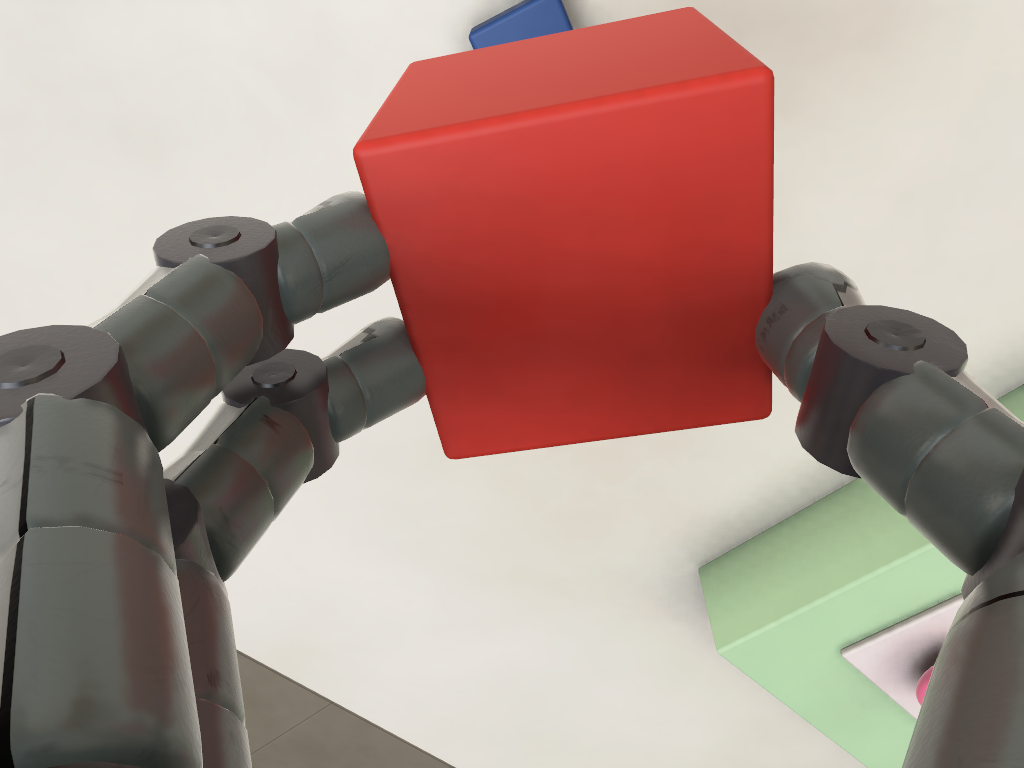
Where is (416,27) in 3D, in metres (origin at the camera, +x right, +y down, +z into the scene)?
(-0.037, -0.136, 0.285)

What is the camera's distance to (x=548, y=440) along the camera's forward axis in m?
0.135

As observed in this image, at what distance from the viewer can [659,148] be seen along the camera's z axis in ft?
0.345

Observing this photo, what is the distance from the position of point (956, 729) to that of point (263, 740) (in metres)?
2.164

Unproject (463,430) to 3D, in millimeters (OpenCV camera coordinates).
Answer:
(-9, 8, 134)

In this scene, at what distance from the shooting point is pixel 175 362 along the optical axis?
3.31 inches

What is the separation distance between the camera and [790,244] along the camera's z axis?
33.1 centimetres

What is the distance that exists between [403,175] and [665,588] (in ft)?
1.327

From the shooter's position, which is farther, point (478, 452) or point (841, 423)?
point (478, 452)

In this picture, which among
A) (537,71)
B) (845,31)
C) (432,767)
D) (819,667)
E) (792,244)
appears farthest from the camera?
(432,767)

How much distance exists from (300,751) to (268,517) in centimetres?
212.5

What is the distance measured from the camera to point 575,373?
12.7 cm

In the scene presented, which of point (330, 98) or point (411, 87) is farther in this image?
point (330, 98)

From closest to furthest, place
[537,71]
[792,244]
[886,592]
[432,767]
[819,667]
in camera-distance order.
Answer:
[537,71]
[792,244]
[886,592]
[819,667]
[432,767]

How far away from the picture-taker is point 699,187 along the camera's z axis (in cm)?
10.8

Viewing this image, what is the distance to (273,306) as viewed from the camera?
0.340 ft

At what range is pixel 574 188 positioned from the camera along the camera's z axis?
4.28 inches

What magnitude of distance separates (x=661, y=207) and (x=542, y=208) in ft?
0.058

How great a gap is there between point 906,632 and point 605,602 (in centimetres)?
17.0

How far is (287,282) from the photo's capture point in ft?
0.341

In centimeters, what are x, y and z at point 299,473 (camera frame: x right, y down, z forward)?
(-3.1, 1.3, 11.0)

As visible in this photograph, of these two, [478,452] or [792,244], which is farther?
[792,244]

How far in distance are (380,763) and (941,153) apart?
2052mm
